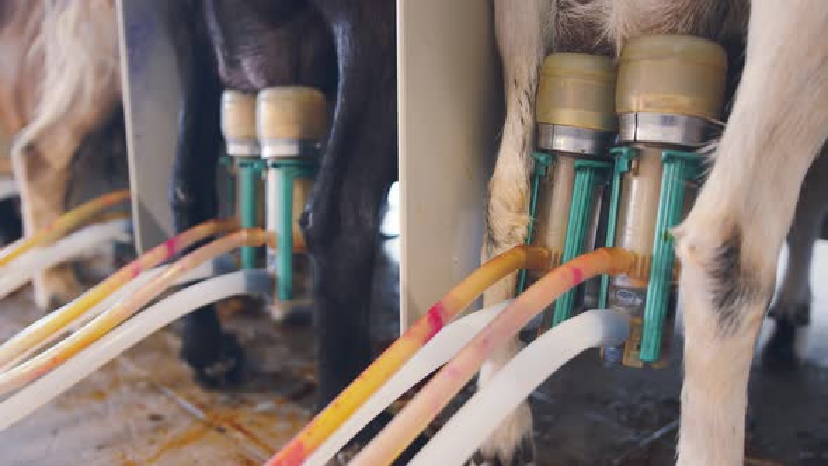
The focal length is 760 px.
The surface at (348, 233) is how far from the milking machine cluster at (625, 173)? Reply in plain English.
My estimate is 18.1 centimetres.
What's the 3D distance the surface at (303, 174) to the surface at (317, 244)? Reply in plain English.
About 10.3 centimetres, straight-line.
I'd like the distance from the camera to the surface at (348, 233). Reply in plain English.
I'd say 50.3 centimetres.
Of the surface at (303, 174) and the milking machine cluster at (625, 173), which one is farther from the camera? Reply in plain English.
That's the surface at (303, 174).
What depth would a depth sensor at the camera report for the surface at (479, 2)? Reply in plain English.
It's about 48.0 centimetres away.
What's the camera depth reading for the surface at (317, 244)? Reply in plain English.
Roughly 50.8 centimetres.
